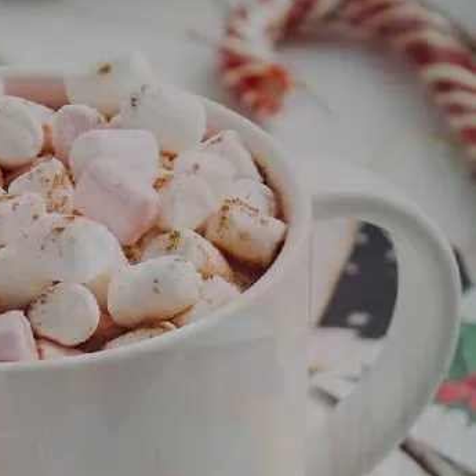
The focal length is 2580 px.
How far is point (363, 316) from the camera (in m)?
0.590
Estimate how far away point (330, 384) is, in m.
0.563
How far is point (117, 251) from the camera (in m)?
0.425
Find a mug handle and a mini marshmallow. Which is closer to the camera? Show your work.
Mug handle: at (403, 340), depth ≈ 48.2 cm
Mini marshmallow: at (77, 255), depth ≈ 41.4 cm
Comparison: 41.4 < 48.2
Closer to the camera: mini marshmallow
